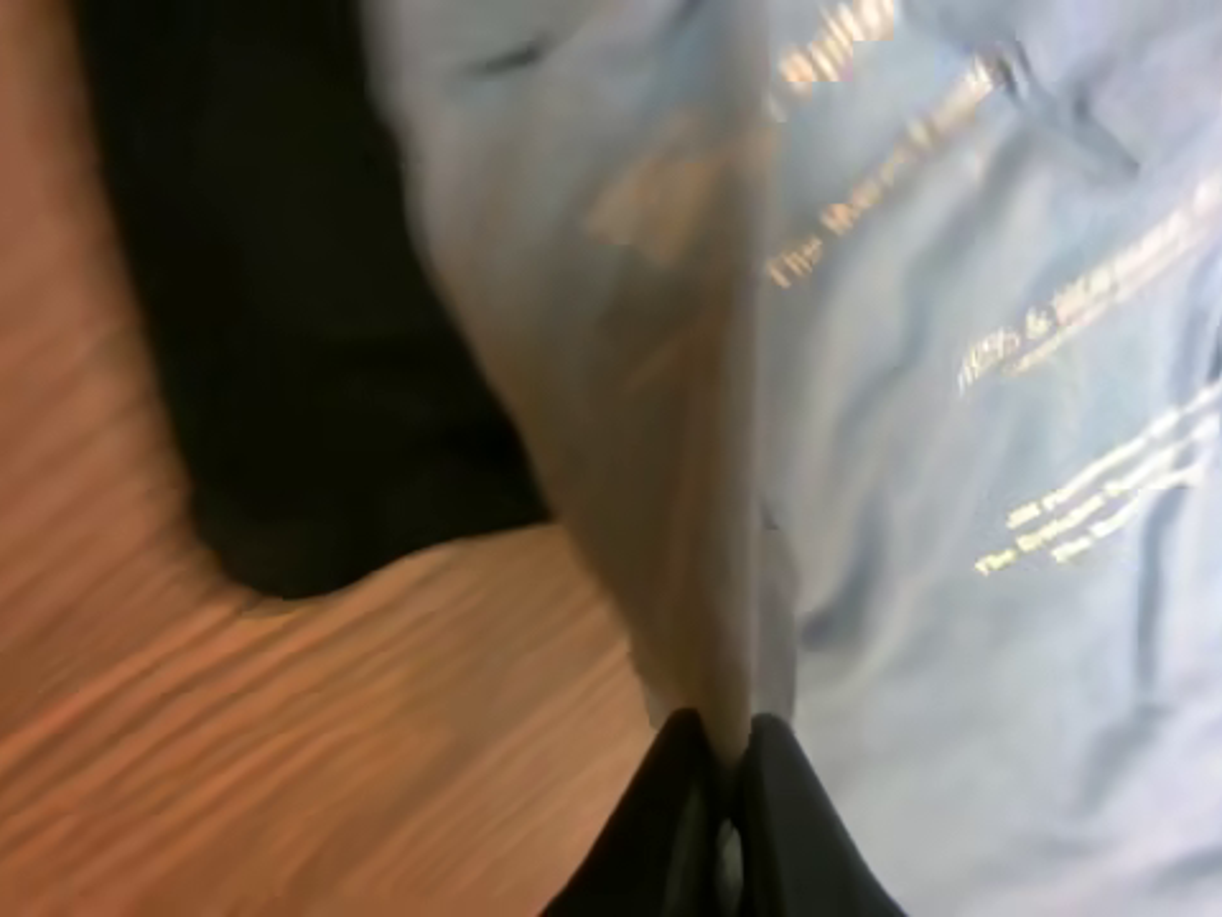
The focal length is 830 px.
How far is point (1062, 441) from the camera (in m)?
0.221
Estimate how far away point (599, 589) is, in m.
0.227
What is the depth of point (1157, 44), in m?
0.194
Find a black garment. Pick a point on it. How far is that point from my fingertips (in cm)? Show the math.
Where the fingertips would meet: pixel (721, 758), depth ≈ 9.5 cm
Black garment: pixel (355, 459), depth ≈ 20.4 cm
Ahead = object depth - fingertip depth = 20.4 - 9.5 = 10.9 cm
Right of the fingertips ≈ -9.1 cm
Down from the fingertips ≈ -3.4 cm
Total distance = √(ahead² + right² + down²) = √(10.9² + (-9.1)² + (-3.4)²) = 14.6 cm
